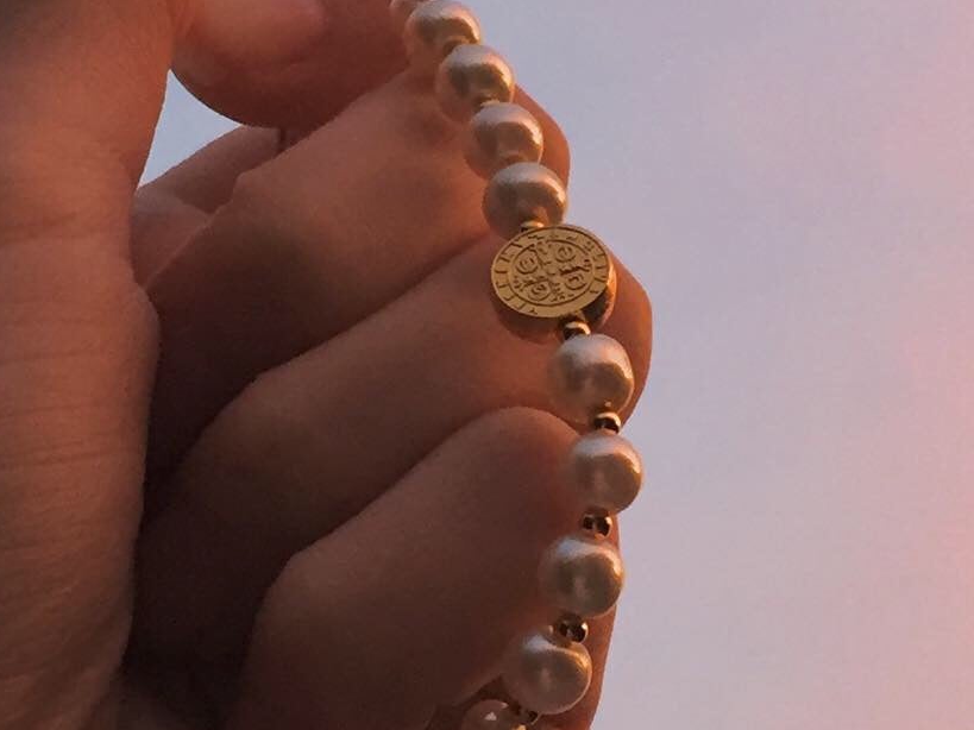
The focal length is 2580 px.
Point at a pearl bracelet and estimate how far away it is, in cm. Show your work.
Location: (583, 360)
Edge pixels: (459, 4), (583, 696)
Span in the image = √((583 − 459)² + (696 − 4)²) = 703 px
True span ≈ 6.0 cm
Depth = focal length × true span ÷ span in the image = 2580 × 6.0 ÷ 703 = 22.0 cm
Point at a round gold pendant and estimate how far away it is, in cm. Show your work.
Location: (553, 276)
Edge pixels: (490, 275), (613, 278)
Span in the image = √((613 − 490)² + (278 − 275)²) = 123 px
True span ≈ 1.1 cm
Depth = focal length × true span ÷ span in the image = 2580 × 1.1 ÷ 123 = 23.1 cm
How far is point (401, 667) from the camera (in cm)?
20.3
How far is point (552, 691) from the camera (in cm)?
21.2
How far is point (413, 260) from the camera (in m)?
0.225
